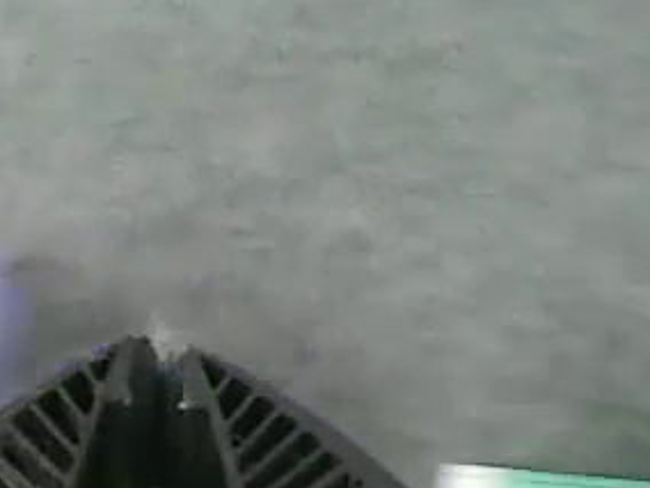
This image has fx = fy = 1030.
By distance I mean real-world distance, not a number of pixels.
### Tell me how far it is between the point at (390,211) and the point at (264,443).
~0.236 m

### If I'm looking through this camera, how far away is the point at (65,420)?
Close to 0.115 m.

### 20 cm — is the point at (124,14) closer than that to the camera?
No

